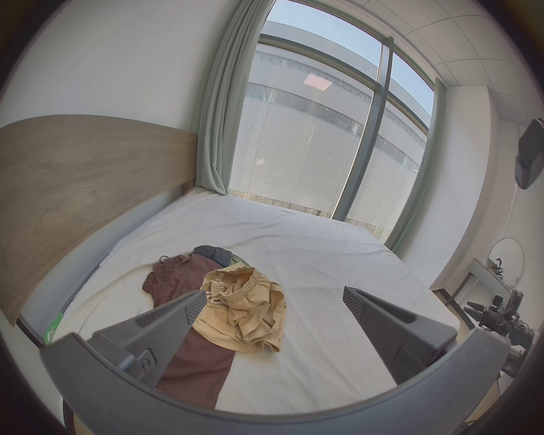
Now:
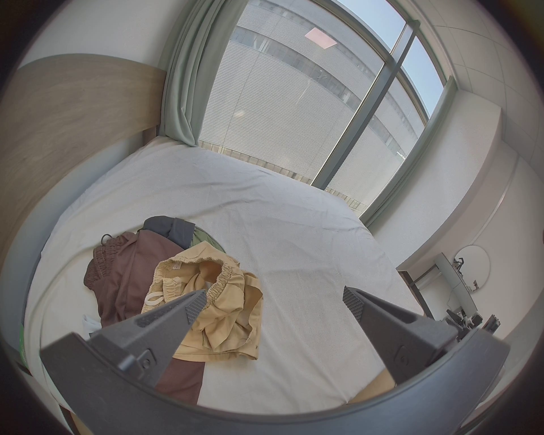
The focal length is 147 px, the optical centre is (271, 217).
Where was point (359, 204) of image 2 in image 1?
[382, 229]
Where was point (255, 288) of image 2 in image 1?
[278, 291]
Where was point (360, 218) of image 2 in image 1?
[385, 243]
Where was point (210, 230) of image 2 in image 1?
[243, 257]
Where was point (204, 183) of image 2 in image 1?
[236, 223]
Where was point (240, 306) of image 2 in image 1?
[267, 301]
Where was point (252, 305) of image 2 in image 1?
[276, 305]
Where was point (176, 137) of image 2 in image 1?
[210, 188]
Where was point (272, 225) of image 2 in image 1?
[294, 253]
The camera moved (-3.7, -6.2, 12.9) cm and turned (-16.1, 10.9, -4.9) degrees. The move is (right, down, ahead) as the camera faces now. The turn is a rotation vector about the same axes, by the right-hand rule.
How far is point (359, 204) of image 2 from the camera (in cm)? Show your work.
Match in image 1: (382, 229)
Lens distortion: too large to triangulate
Depth by eye ≈ 185.9 cm
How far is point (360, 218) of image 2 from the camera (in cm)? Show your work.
Match in image 1: (385, 243)
Lens distortion: too large to triangulate
Depth by eye ≈ 191.6 cm
